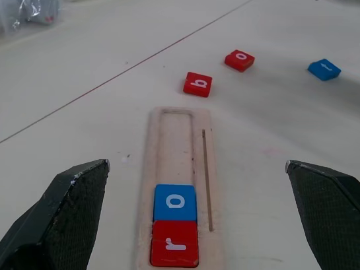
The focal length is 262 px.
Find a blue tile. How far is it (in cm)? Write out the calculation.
Position in the image: (324, 69)
Opposite edges: (312, 62), (335, 78)
Apparent size = sqrt((335 - 312)^2 + (78 - 62)^2) = 28 px
Actual size: about 3.4 cm
Distance = focal length * actual size / apparent size = 262 * 3.4 / 28 = 31.8 cm
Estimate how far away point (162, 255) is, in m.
0.163
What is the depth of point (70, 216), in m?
0.068
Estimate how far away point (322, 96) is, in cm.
30.1
